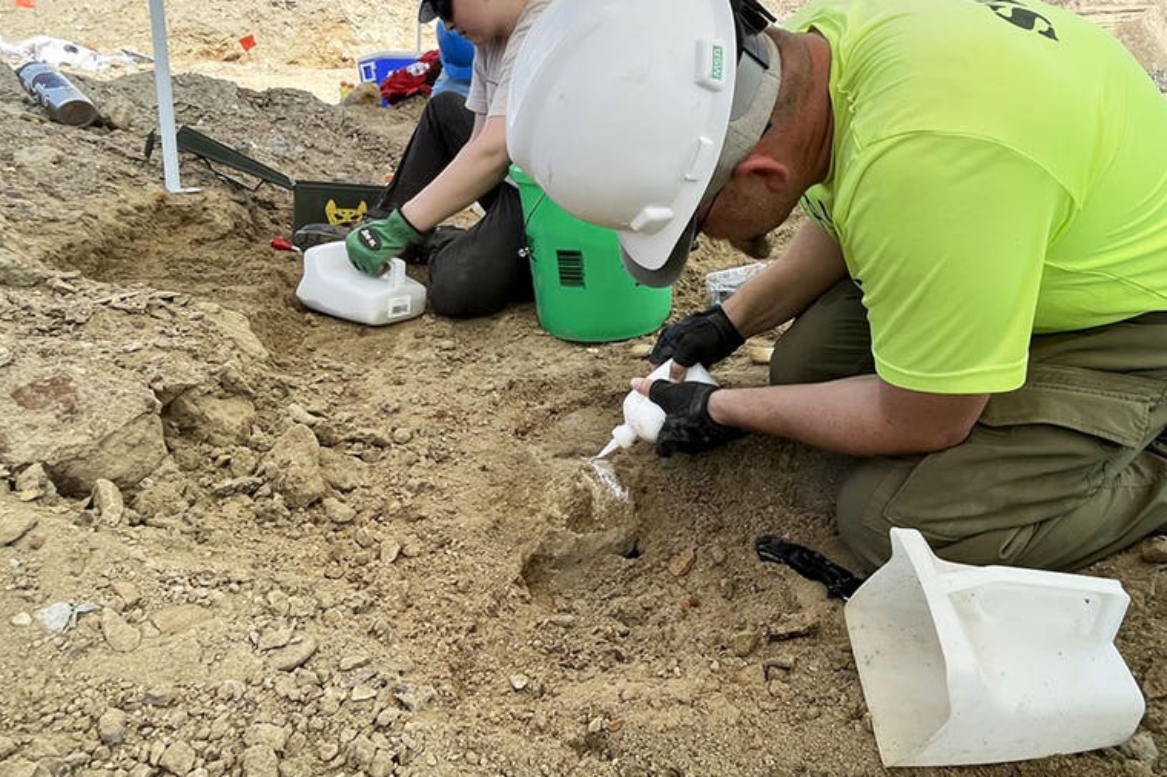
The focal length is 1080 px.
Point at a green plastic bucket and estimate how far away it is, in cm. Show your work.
Pixel: (582, 275)
Edges: (512, 166), (633, 335)
Span in the image = √((633 − 512)² + (335 − 166)²) = 208 px
Actual span ≈ 34.9 cm
Distance = focal length × actual span ÷ span in the image = 1080 × 34.9 ÷ 208 = 181.2 cm
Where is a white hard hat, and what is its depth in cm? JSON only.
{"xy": [641, 109], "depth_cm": 98.3}
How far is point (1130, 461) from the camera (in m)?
1.22
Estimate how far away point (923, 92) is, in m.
0.94
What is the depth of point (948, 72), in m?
0.95
